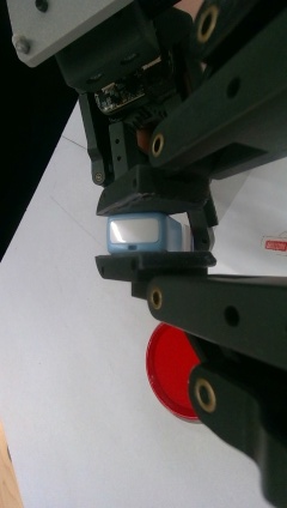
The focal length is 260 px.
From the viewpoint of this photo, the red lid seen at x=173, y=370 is 0.206 m away.
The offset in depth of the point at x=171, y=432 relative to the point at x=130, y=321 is -0.052 m.
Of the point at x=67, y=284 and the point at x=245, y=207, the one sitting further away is the point at x=67, y=284.
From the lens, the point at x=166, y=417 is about 0.213 m away.
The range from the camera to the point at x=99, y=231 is 0.321 m.
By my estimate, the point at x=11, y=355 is 0.383 m from the camera.
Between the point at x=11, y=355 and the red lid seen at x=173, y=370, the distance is 0.289 m.
